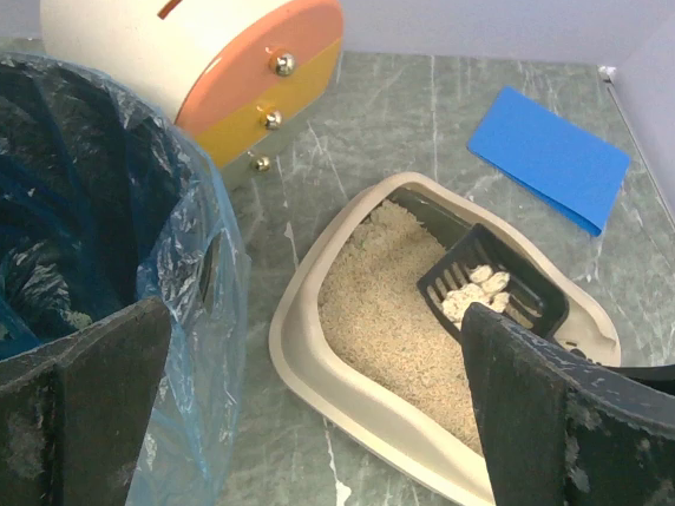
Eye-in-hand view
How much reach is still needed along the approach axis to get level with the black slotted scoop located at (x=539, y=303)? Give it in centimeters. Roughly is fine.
18
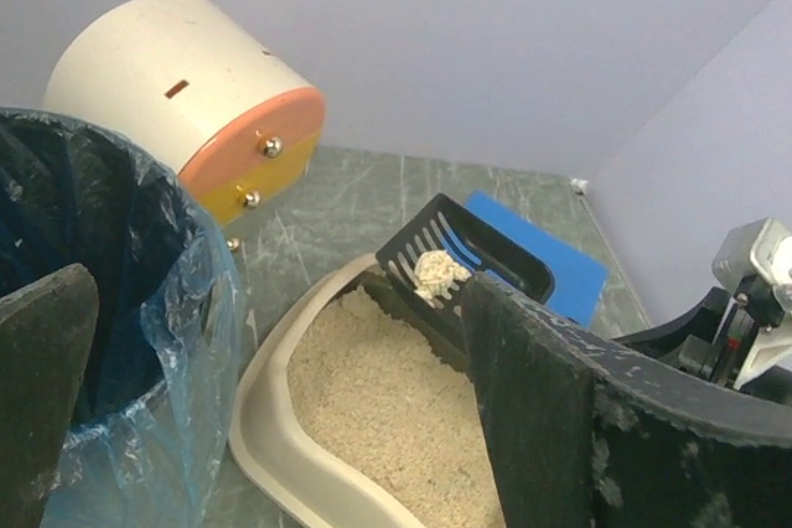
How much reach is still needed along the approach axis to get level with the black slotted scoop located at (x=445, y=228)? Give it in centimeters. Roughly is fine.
22
